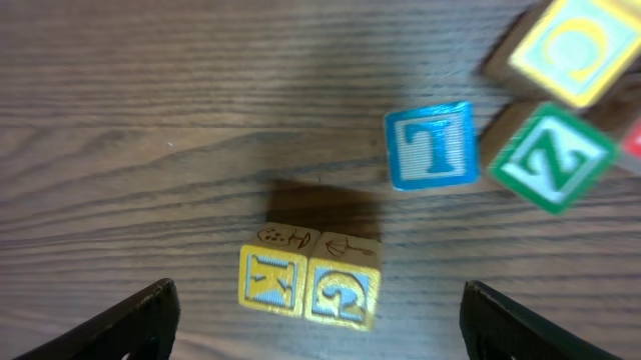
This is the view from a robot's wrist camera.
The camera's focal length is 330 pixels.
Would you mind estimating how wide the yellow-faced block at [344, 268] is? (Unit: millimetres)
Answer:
The width across the yellow-faced block at [344, 268] works out to 29 millimeters.
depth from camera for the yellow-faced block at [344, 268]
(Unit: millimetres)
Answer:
Looking through the camera, the yellow-faced block at [344, 268] is about 131 millimeters away.
